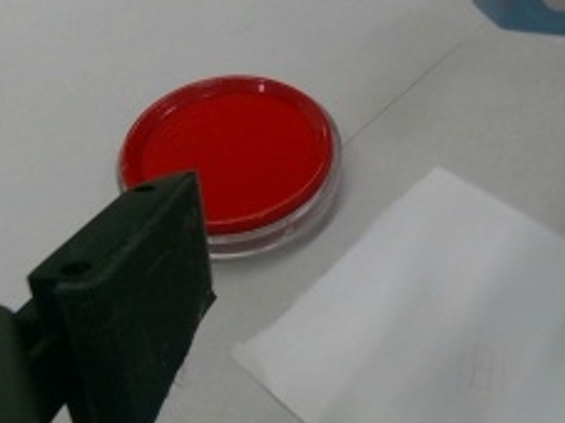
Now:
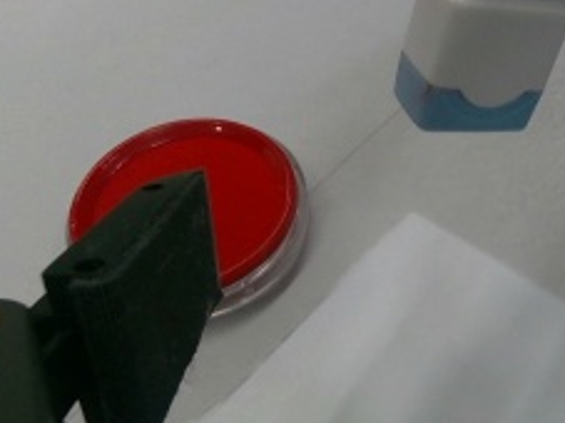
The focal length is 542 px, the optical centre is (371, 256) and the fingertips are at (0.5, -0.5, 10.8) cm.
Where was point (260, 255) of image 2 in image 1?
[301, 196]
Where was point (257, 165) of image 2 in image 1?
[295, 120]
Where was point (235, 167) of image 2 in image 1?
[274, 122]
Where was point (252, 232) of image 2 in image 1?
[291, 180]
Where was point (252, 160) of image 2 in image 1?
[290, 116]
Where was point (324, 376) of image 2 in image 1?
[361, 307]
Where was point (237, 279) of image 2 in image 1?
[278, 219]
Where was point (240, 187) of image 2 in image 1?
[280, 138]
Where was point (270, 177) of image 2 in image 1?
[306, 132]
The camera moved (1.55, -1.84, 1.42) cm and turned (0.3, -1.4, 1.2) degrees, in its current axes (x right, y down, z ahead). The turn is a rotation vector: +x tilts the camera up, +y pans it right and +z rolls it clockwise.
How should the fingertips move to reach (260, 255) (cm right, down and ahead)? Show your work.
Match in image 1: (301, 196)
Lens distortion: small
Corrected for the turn = (301, 196) rotated by (-0.3, 1.4, -1.2) degrees = (313, 200)
Shift in y = 200 − 255 = -55 px
Pixels from centre = 200 − 256 = -56 px
Depth = (focal length × move down − pixels from centre × move ahead) ÷ shift = (542 × (-1.84) − (-56) × 1.42) ÷ (-55) = (-997.28 − (-79.52)) ÷ (-55) = -917.76 ÷ (-55) = 16.7 cm
Right of the camera = (x − centre x) × depth ÷ focal length = (260 − 371) × 16.7 ÷ 542 = -3.4 cm
Down from the camera = (y − centre y) × depth ÷ focal length = (255 − 256) × 16.7 ÷ 542 = 0.0 cm
From the fingertips = (right, down, depth) − fingertips = (-3.4, 0.0, 16.7) − (0.5, -0.5, 10.8) = (-3.9, 0.5, 5.9) cm
Is that point where the fingertips would close? no
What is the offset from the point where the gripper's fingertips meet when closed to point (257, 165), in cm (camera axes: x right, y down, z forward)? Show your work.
Match in image 1: (295, 120)
Lens distortion: small
Corrected for the turn = (295, 120) rotated by (-0.3, 1.4, -1.2) degrees = (306, 125)
Shift in x = 306 − 257 = 49 px
Pixels from centre = 306 − 371 = -65 px
Depth = (focal length × move right − pixels from centre × move ahead) ÷ shift = (542 × 1.55 − (-65) × 1.42) ÷ 49 = (840.1 − (-92.3)) ÷ 49 = 932.4 ÷ 49 = 19.0 cm
Right of the camera = (x − centre x) × depth ÷ focal length = (257 − 371) × 19.0 ÷ 542 = -4.0 cm
Down from the camera = (y − centre y) × depth ÷ focal length = (165 − 256) × 19.0 ÷ 542 = -3.2 cm
From the fingertips = (right, down, depth) − fingertips = (-4.0, -3.2, 19.0) − (0.5, -0.5, 10.8) = (-4.5, -2.7, 8.2) cm
Is that point where the fingertips would close? no
